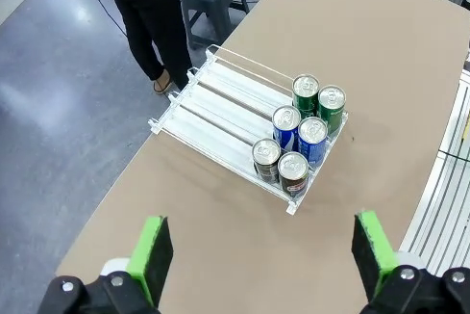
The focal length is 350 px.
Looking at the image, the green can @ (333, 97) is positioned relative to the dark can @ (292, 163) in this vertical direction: up.
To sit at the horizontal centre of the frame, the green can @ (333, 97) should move left.
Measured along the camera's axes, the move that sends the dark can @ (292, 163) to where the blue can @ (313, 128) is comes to 0.038 m to the right, 0.059 m up and 0.010 m forward.
